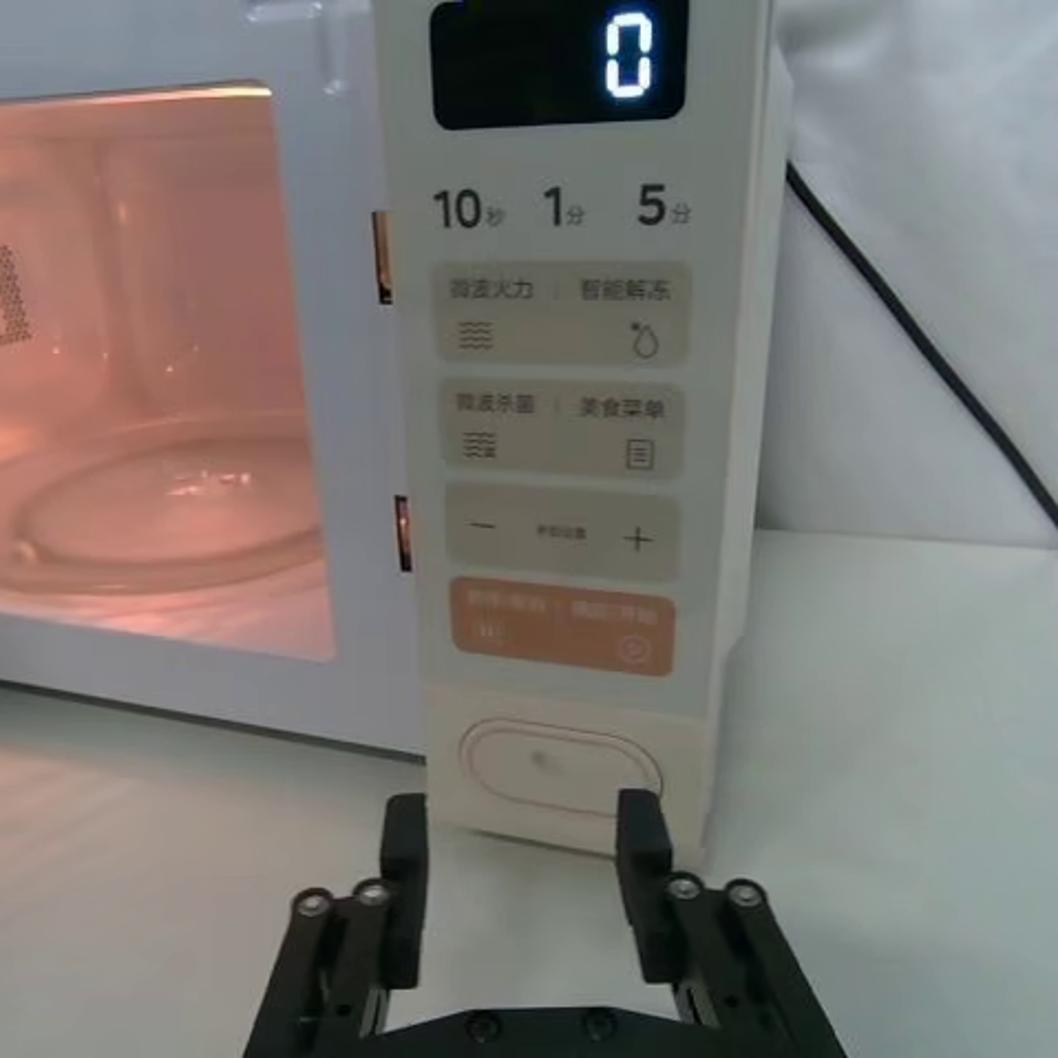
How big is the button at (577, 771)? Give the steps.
Real size ≈ 5.8 cm
Edges: (461, 753), (660, 784)
Size in pixels = sqrt((660 - 461)^2 + (784 - 753)^2) = 201 px
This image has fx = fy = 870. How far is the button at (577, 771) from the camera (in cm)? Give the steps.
Distance = focal length * real size / size in pixels = 870 * 5.8 / 201 = 25.1 cm
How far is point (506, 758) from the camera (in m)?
0.252
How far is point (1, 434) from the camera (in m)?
0.497
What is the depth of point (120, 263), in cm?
55.0
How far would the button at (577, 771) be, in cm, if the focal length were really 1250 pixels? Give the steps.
Distance = focal length * real size / size in pixels = 1250 * 5.8 / 201 = 36.1 cm
